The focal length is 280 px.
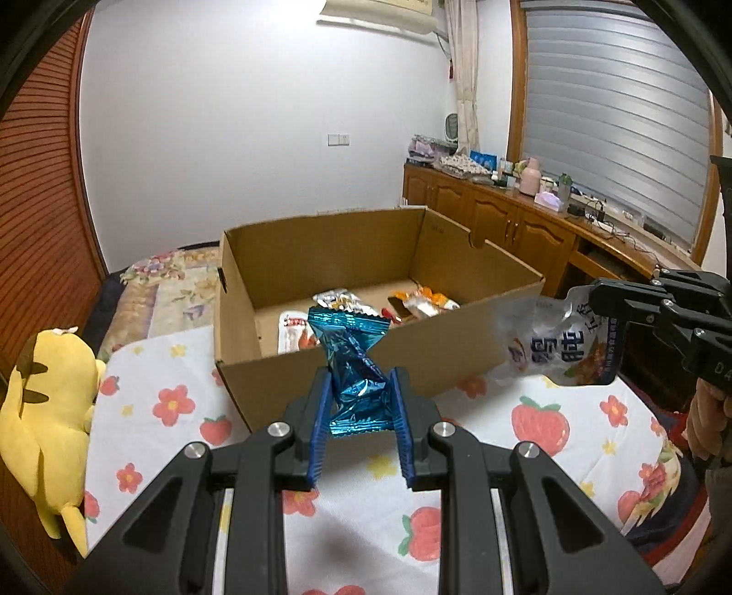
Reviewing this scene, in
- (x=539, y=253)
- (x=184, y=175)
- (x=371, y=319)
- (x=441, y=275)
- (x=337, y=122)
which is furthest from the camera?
(x=337, y=122)

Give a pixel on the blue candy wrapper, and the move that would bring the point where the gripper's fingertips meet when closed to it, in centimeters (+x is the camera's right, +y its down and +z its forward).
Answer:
[354,366], offset (-0.4, -0.8, -1.2)

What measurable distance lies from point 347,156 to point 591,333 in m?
2.150

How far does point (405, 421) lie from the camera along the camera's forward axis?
0.087 m

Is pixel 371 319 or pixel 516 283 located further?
pixel 516 283

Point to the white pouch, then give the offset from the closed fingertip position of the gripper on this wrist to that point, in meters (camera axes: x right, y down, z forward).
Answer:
(558,341), offset (0.104, -0.015, -0.007)

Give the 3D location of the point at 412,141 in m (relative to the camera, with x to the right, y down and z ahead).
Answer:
(0.400, -1.331, 2.008)

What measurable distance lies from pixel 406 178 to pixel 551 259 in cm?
141.8

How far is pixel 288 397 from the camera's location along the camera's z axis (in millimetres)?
180

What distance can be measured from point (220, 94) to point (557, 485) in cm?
210.4

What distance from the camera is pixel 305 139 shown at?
172.2 cm

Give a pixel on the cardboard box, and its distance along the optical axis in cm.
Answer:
[458, 353], 24.1 cm

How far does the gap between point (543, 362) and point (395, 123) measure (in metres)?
2.308

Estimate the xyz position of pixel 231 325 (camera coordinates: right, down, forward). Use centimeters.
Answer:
(-10.9, 1.7, 21.3)

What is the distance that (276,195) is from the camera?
6.132 ft

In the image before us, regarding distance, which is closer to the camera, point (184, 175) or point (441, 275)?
point (441, 275)

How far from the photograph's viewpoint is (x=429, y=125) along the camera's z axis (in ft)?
6.588

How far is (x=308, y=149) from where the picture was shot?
5.812ft

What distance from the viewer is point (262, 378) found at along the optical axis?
15.9 centimetres

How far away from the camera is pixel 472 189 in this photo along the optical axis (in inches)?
61.65
